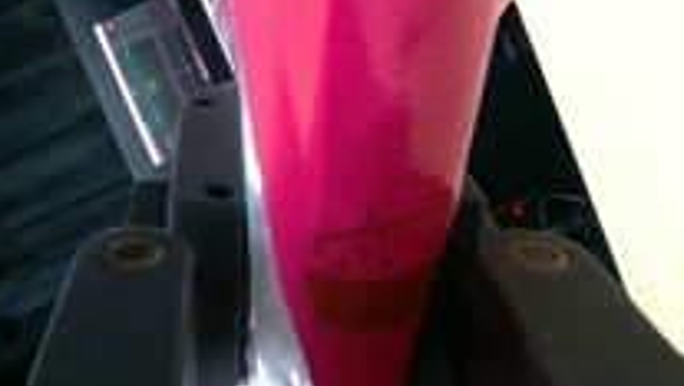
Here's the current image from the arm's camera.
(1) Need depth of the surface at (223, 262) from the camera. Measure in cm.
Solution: About 8.3 centimeters.
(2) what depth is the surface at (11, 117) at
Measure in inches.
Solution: About 135.5 inches.
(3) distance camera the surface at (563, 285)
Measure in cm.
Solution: About 7.4 centimeters.
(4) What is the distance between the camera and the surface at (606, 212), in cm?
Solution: About 58.1 centimeters.
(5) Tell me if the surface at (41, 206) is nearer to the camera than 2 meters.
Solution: No.
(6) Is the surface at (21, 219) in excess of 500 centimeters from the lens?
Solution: No.
